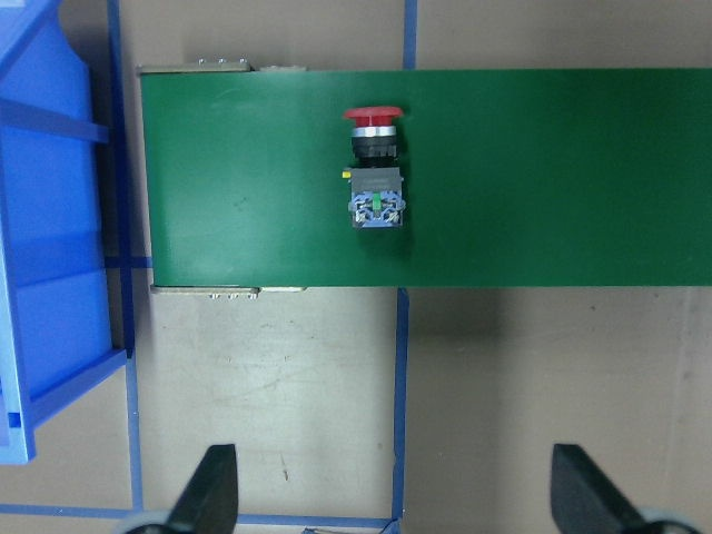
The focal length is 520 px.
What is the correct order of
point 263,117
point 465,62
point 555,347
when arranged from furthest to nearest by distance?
point 555,347 → point 465,62 → point 263,117

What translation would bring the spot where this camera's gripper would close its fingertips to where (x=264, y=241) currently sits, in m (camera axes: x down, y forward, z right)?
(-0.077, 0.209, -0.080)

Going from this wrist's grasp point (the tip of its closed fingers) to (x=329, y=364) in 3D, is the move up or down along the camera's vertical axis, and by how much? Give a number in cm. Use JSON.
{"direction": "down", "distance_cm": 2.6}

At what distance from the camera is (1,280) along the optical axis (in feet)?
1.003

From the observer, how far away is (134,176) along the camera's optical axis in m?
0.434

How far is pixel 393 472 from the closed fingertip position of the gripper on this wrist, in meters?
0.330

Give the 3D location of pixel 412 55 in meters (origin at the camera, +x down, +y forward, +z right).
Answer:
(-0.171, 0.412, 0.042)

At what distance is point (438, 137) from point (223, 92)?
151 mm

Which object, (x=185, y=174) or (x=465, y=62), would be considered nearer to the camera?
(x=185, y=174)

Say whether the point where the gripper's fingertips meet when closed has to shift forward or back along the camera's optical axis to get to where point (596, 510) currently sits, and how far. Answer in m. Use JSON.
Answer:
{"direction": "back", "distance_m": 0.043}

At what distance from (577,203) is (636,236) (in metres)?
0.048

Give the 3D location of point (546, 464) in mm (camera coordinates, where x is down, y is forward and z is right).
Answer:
(174, 459, 167)

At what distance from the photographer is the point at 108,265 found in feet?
1.461

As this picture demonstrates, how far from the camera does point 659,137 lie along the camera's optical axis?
35.0cm

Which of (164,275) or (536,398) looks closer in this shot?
(164,275)

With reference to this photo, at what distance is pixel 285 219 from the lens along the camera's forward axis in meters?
0.367

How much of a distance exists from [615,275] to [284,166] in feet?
0.804

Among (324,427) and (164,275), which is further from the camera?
(324,427)

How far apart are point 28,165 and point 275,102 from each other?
0.547ft

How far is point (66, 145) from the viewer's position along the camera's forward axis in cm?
38.1

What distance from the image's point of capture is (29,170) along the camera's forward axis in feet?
1.111

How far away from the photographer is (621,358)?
443 mm

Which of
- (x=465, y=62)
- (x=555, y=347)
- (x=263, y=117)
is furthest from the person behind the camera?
(x=555, y=347)

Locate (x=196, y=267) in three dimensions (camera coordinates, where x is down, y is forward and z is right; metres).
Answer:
(-0.001, 0.372, -0.117)

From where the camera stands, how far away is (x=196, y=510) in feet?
0.367

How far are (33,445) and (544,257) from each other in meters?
0.359

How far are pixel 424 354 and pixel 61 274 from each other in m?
0.293
